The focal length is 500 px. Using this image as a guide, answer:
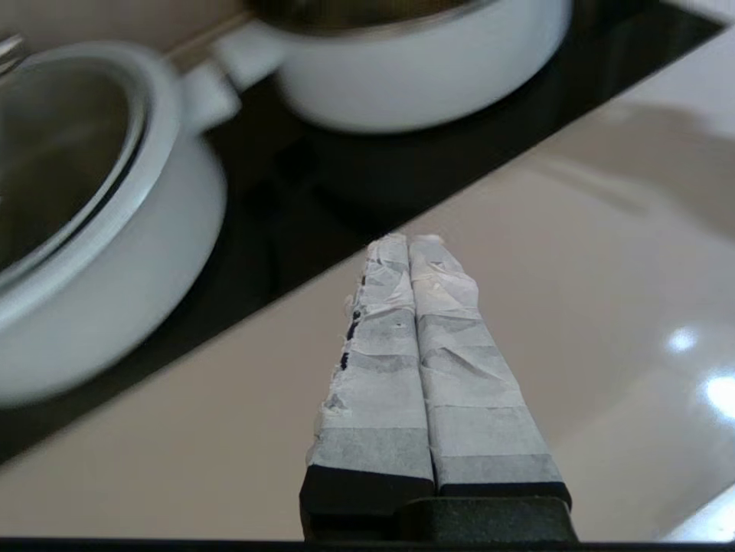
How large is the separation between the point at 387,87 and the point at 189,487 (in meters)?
0.358

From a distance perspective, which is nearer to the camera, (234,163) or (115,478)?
(115,478)

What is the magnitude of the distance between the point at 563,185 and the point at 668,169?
0.084m

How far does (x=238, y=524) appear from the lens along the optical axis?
32.5cm

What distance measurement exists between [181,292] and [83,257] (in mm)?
101

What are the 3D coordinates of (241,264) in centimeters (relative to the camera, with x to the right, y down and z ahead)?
(-11.1, -1.0, 44.0)

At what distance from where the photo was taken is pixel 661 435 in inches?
11.87

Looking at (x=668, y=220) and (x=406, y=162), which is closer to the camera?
(x=668, y=220)

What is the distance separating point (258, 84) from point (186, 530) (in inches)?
18.36

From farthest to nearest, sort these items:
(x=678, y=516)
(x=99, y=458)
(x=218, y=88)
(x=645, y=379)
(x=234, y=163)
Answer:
(x=234, y=163), (x=218, y=88), (x=99, y=458), (x=645, y=379), (x=678, y=516)

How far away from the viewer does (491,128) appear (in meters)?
0.466

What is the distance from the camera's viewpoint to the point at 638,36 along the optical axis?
503 millimetres

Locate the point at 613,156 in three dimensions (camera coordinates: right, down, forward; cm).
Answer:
(20.9, -10.1, 42.3)

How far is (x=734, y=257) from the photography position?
351mm

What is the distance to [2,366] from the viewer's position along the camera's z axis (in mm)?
356

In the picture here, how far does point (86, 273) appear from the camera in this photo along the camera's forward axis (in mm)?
344

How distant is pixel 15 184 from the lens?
488 millimetres

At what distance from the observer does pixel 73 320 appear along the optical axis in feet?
1.178

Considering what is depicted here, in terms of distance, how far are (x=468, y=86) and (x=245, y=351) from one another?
303 millimetres

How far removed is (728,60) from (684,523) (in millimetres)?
415

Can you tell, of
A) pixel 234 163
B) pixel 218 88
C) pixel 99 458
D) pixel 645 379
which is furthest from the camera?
pixel 234 163

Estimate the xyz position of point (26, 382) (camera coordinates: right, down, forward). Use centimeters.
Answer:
(-26.2, 8.2, 37.8)
